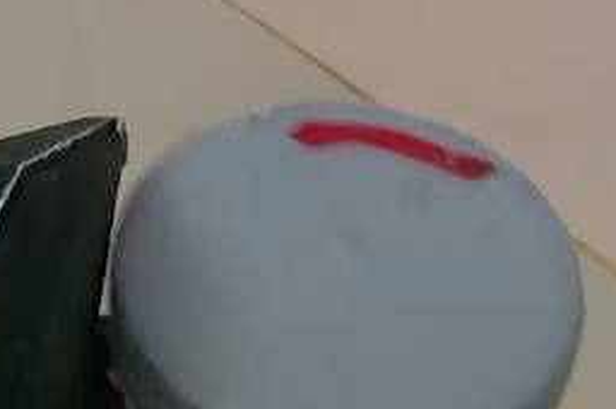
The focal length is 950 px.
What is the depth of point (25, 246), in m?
0.071
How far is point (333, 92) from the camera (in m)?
0.399
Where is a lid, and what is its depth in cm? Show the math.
Location: (345, 268)
Edges: (116, 307), (581, 307)
Span in pixels = 581 − 116 = 465 px
Real span ≈ 4.3 cm
Depth = focal length × real span ÷ span in pixels = 950 × 4.3 ÷ 465 = 8.8 cm
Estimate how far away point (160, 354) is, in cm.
8.2
